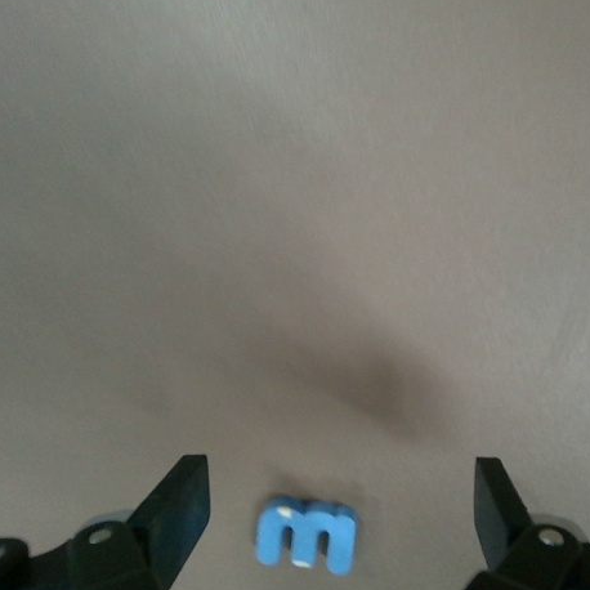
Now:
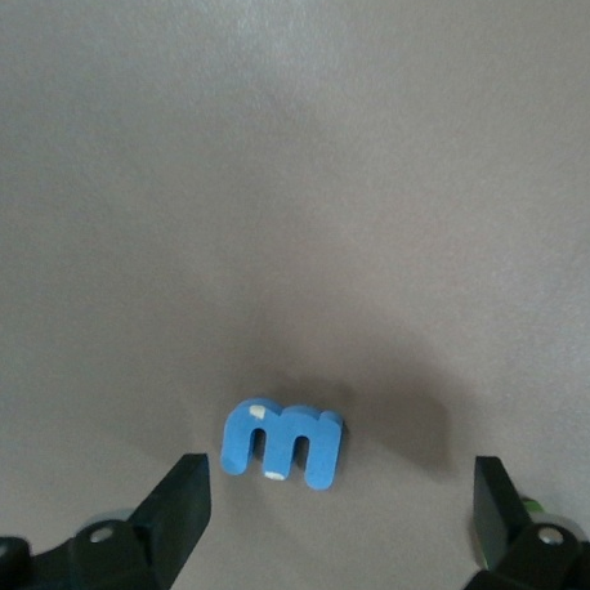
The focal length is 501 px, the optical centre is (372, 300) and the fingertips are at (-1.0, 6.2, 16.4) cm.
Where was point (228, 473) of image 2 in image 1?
[263, 563]
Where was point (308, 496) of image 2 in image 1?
[330, 581]
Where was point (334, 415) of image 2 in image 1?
[349, 511]
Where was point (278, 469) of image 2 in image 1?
[305, 558]
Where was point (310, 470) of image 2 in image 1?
[331, 558]
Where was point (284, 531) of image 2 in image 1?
out of view
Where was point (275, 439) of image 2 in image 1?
[301, 535]
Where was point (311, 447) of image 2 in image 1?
[330, 540]
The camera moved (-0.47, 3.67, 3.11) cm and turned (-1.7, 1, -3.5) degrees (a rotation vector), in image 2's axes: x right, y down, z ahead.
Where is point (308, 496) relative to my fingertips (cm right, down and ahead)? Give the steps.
Same point in image 1: (330, 581)
Lens distortion: small
Without the rotation = (330, 581) rotated by (1.7, -1, 3.5) degrees = (306, 559)
Shift in y = 559 − 496 = 63 px
Pixels from centre = 559 − 300 = 259 px
Depth = (focal length × move down − pixels from centre × move ahead) / shift = (501 × 3.67 − 259 × 3.11) / 63 = (1838.67 − 805.49) / 63 = 1033.18 / 63 = 16.4 cm
Right of the camera = (x − centre x) × depth / focal length = (308 − 372) × 16.4 / 501 = -2.1 cm
Down from the camera = (y − centre y) × depth / focal length = (496 − 300) × 16.4 / 501 = 6.4 cm
Offset = (right, down, depth) − fingertips = (-2.1, 6.4, 16.4) − (-1.0, 6.2, 16.4) = (-1.1, 0.2, 0.0) cm
Would closing now pinch that exact spot? yes
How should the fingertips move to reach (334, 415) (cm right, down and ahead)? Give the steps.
Same point in image 1: (349, 511)
Lens distortion: small
Without the rotation = (349, 511) rotated by (1.7, -1, 3.5) degrees = (328, 492)
Shift in y = 492 − 415 = 77 px
Pixels from centre = 492 − 300 = 192 px
Depth = (focal length × move down − pixels from centre × move ahead) / shift = (501 × 3.67 − 192 × 3.11) / 77 = (1838.67 − 597.12) / 77 = 1241.55 / 77 = 16.1 cm
Right of the camera = (x − centre x) × depth / focal length = (334 − 372) × 16.1 / 501 = -1.2 cm
Down from the camera = (y − centre y) × depth / focal length = (415 − 300) × 16.1 / 501 = 3.7 cm
Offset = (right, down, depth) − fingertips = (-1.2, 3.7, 16.1) − (-1.0, 6.2, 16.4) = (-0.2, -2.5, -0.3) cm
Would closing now pinch that exact spot? no
